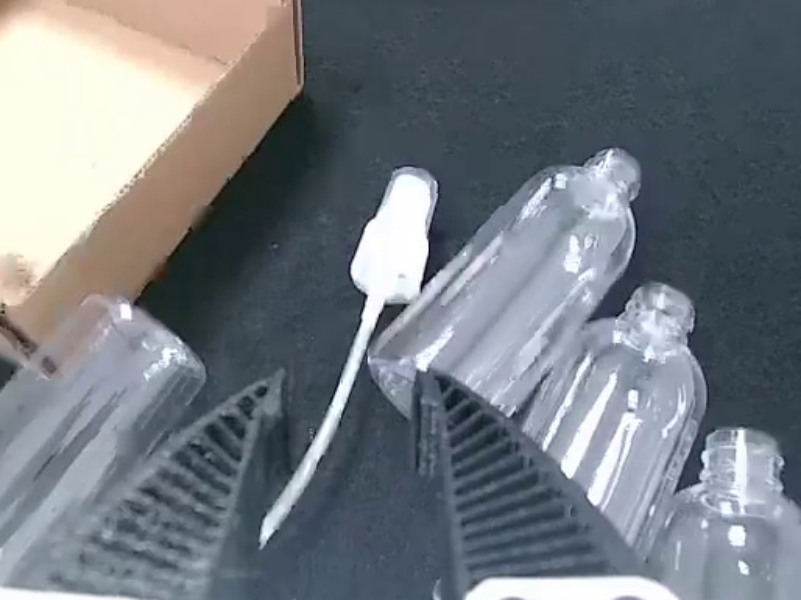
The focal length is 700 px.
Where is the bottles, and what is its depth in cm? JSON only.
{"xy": [522, 281], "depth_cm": 20.3}
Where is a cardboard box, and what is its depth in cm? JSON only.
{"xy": [100, 109], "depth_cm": 26.8}
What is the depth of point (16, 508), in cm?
16.9
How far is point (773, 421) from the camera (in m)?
0.21
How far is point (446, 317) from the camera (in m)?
0.20
